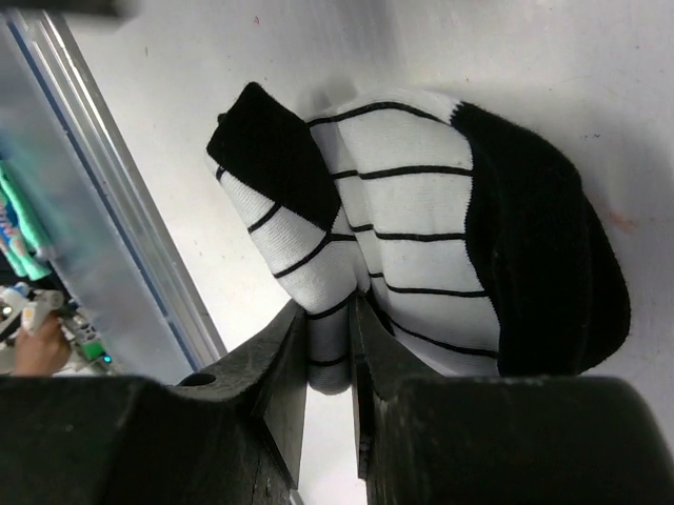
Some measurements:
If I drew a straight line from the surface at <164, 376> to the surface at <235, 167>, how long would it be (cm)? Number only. 43.2
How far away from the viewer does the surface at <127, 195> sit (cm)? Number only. 27.7
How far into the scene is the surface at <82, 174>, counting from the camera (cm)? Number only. 31.1
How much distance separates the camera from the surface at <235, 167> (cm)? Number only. 11.0
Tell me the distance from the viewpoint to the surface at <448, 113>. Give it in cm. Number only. 9.2
